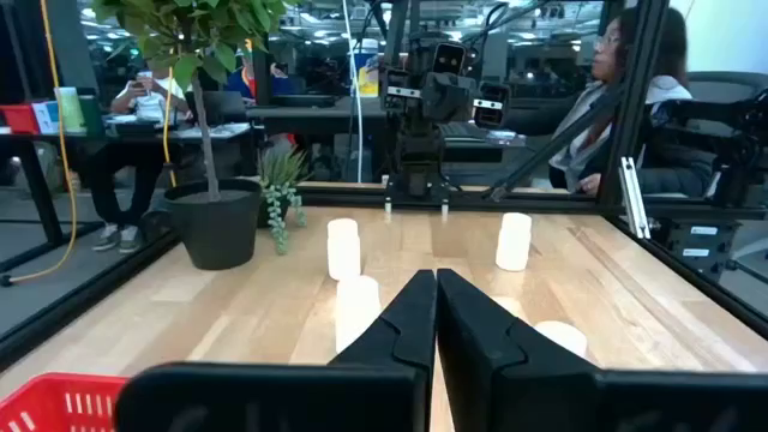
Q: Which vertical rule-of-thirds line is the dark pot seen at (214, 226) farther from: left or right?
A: right
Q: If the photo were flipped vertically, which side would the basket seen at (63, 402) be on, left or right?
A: left
